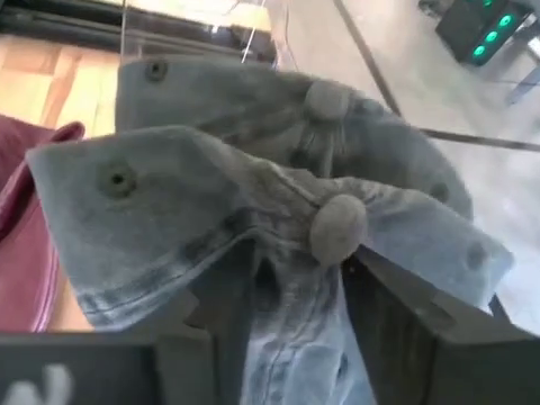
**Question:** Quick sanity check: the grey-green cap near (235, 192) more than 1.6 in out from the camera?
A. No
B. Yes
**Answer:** B.

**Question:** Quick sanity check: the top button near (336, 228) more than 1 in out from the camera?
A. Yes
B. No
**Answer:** A.

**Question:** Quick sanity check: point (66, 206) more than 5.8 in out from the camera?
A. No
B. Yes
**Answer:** A.

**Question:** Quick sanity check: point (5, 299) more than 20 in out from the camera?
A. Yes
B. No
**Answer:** B.

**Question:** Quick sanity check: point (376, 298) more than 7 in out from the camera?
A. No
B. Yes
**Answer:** A.

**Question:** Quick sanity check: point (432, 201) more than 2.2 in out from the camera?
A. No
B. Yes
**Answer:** B.

